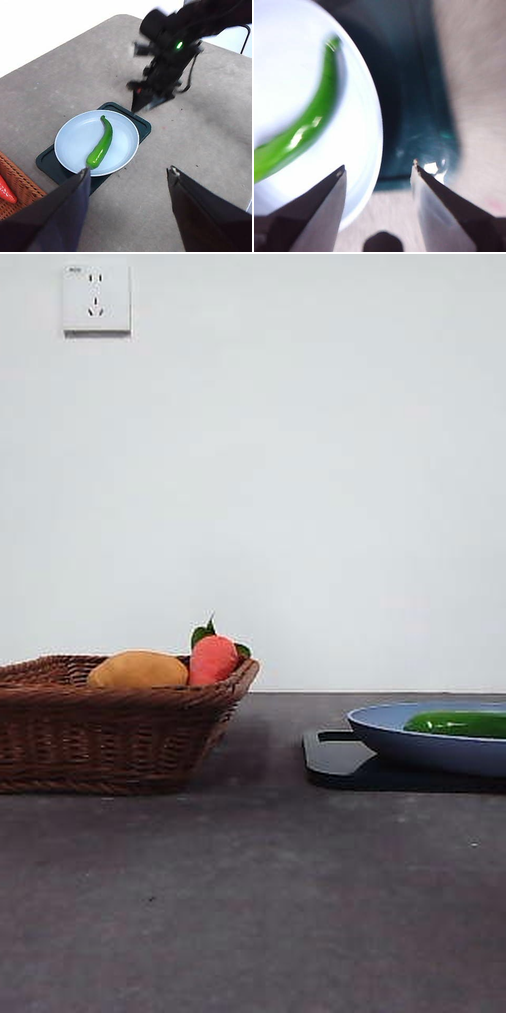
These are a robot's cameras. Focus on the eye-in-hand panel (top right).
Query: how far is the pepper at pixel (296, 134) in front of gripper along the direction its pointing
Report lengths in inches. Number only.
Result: 2.8
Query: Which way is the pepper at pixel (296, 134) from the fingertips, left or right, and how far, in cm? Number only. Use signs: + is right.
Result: -6.7
